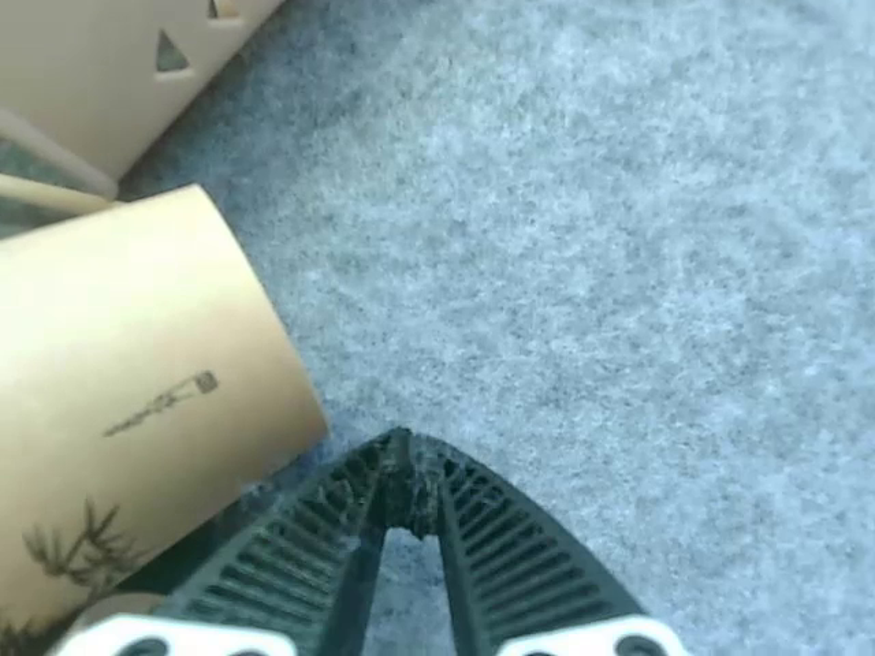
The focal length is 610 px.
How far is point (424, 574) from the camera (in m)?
0.135
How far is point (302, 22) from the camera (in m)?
0.160
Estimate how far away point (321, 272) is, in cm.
14.8
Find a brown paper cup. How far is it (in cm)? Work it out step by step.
Pixel: (156, 392)
Opposite edges: (16, 238), (174, 541)
Size in the image = √((174 − 16)² + (541 − 238)²) = 342 px
True size ≈ 5.6 cm
Distance from the camera = focal length × true size / size in the image = 610 × 5.6 / 342 = 10.0 cm
